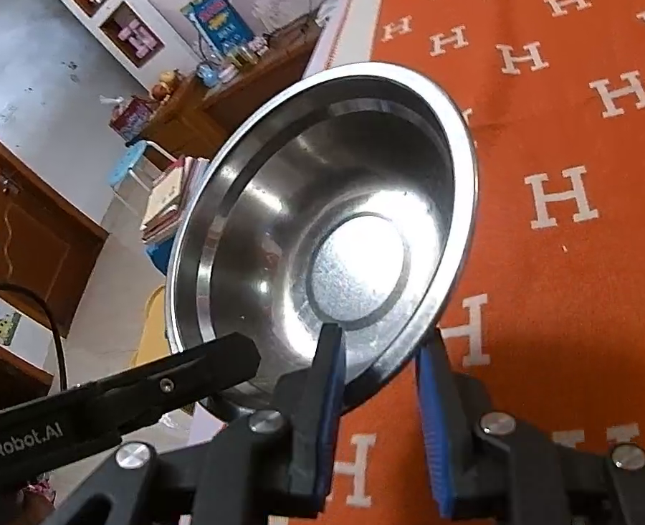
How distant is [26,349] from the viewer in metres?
2.530

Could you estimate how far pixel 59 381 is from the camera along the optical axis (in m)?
2.538

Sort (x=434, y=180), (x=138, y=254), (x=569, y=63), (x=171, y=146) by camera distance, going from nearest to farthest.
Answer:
1. (x=434, y=180)
2. (x=569, y=63)
3. (x=171, y=146)
4. (x=138, y=254)

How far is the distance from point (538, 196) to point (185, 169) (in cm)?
111.9

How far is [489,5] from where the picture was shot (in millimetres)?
421

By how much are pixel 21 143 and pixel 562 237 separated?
3.581 m

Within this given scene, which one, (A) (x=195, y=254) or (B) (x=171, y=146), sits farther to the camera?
(B) (x=171, y=146)

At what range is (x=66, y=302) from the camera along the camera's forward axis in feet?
9.562

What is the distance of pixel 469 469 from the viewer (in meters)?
0.073

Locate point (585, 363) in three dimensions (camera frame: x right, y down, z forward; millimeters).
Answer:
(134, 56, 194)

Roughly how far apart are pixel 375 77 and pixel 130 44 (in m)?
2.739

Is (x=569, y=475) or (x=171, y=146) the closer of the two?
(x=569, y=475)

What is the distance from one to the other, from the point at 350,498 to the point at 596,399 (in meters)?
0.149

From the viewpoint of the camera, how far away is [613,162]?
23.7 cm

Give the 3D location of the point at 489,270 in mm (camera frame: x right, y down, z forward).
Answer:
(103, 6, 259)

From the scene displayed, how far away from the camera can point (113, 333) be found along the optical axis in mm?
2299

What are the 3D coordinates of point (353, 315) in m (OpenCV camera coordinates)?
(0.013, 0.023, 0.186)

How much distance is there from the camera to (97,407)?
105mm

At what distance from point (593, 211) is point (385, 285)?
154mm

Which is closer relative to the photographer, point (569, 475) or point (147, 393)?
point (569, 475)

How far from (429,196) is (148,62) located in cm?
271.1

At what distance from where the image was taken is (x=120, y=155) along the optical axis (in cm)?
342.9

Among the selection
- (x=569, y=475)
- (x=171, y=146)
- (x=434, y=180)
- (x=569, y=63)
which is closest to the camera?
(x=569, y=475)
